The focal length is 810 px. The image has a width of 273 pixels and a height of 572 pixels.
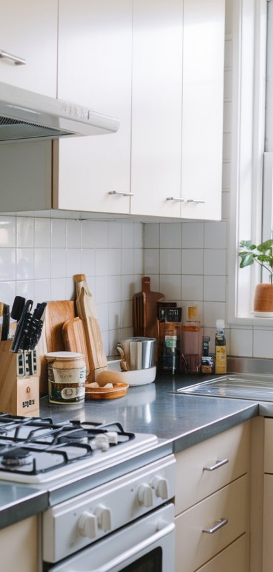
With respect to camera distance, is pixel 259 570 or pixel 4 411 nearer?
pixel 4 411

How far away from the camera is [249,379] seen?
3.03 metres

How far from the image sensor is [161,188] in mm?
2570

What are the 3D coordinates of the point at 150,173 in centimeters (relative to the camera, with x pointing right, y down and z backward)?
(4, -34, -249)

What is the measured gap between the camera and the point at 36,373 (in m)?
2.16

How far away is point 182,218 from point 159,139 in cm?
31

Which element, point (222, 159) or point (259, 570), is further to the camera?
point (222, 159)

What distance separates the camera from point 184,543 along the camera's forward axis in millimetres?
2051

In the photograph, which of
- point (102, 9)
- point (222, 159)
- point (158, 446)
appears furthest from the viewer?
point (222, 159)

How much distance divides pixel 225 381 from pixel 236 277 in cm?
41

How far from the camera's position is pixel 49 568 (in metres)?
1.47

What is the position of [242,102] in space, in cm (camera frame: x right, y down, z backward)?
(41, -71, -316)

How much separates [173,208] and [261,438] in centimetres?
79

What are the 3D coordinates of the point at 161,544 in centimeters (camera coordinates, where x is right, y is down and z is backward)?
(6, 60, -186)

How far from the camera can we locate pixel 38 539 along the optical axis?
1464 mm

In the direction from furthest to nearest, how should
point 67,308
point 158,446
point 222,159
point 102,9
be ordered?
point 222,159 → point 67,308 → point 102,9 → point 158,446

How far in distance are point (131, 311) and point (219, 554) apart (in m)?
1.13

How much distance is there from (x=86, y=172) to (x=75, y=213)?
29cm

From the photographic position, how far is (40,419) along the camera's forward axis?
6.52ft

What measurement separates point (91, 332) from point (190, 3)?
1144mm

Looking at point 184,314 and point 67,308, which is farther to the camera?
point 184,314

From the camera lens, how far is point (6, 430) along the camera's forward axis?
74.2 inches

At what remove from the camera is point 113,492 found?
5.42ft
